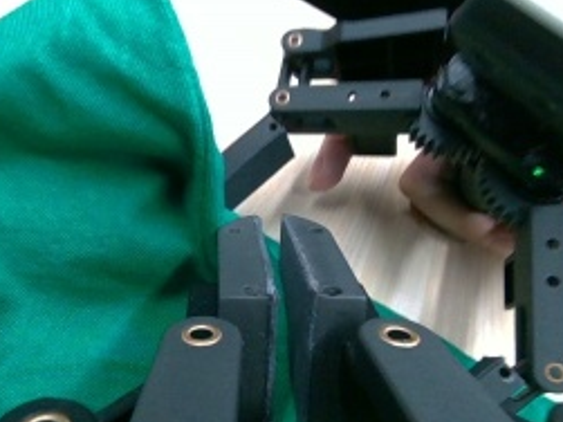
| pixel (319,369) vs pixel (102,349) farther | Pixel (102,349) |
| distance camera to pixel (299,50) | 7 inches |
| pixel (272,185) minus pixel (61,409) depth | 6 inches |
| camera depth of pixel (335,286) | 3 inches |
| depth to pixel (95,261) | 6 inches |
